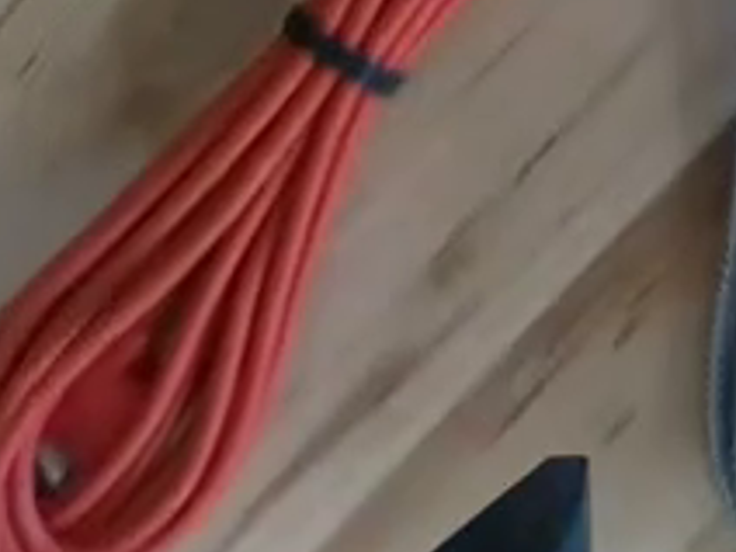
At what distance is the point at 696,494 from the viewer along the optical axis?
0.576ft

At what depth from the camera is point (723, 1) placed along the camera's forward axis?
0.526ft

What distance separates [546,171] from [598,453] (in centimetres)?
4.6

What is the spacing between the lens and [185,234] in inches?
6.40

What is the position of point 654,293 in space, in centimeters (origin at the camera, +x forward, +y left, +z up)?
(17.0, -4.4, -0.3)

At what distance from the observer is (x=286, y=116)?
0.520 feet

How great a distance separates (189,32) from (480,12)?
4.1 centimetres

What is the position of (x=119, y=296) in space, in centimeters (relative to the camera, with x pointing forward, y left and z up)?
(16.5, 3.2, -0.3)

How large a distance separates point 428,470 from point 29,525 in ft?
0.18

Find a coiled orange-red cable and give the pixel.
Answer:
[255,203]

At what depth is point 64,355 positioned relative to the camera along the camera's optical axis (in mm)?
166

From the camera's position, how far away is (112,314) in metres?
0.17

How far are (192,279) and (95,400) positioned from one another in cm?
2.2

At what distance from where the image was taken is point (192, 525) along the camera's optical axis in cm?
17.4

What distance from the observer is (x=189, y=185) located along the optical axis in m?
0.16
